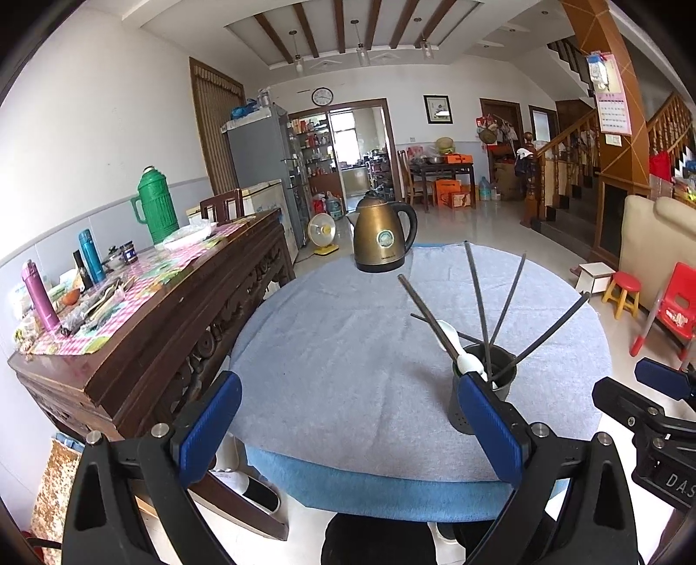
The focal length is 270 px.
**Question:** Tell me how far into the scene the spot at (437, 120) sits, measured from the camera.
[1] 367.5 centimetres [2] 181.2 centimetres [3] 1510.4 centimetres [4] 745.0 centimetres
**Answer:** [1] 367.5 centimetres

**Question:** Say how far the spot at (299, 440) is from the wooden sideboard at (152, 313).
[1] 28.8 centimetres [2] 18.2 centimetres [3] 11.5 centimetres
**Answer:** [1] 28.8 centimetres

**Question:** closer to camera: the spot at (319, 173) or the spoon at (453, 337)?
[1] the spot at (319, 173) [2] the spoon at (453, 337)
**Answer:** [2] the spoon at (453, 337)

